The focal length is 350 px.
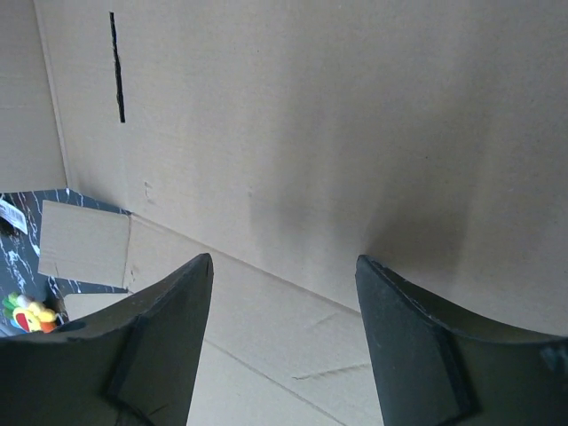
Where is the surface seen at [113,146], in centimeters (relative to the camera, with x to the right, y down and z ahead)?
(-11.5, -4.6, 22.7)

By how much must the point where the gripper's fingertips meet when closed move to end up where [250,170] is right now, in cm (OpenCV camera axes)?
(-1.6, -4.2, 2.1)

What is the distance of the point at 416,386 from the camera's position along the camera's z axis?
81 mm

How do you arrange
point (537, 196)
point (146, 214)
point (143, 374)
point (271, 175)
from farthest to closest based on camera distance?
point (146, 214) → point (271, 175) → point (537, 196) → point (143, 374)

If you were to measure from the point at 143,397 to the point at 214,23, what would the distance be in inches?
5.94

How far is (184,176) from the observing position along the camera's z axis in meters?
0.197

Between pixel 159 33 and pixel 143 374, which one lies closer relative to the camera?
pixel 143 374

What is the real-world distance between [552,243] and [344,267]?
7.7 centimetres

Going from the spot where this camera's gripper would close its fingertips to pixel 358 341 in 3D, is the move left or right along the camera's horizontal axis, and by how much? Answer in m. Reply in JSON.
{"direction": "right", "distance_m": 0.036}

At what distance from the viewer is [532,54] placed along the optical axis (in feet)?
0.331

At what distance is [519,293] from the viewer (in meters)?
0.121

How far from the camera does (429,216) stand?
0.130 metres

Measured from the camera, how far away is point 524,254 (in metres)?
0.117

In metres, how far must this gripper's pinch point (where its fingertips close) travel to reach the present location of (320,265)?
0.023

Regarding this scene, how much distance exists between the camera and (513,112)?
0.107m

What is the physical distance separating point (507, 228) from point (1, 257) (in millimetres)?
532

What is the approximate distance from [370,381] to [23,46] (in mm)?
302

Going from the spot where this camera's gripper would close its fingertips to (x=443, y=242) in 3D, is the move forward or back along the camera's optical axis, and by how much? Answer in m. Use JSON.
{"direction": "back", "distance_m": 0.019}

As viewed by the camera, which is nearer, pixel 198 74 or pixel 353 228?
pixel 353 228

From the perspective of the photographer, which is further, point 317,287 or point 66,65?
point 66,65

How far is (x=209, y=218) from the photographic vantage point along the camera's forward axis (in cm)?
19.6

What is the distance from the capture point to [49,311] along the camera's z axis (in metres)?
0.377

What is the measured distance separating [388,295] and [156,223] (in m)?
0.169

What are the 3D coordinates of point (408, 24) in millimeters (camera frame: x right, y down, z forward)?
(41, -65, 115)

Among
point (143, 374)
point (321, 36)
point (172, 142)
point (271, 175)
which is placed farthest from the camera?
point (172, 142)

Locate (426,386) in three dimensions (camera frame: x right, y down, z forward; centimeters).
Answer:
(3.1, 3.7, 7.6)

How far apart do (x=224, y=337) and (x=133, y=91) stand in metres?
0.159
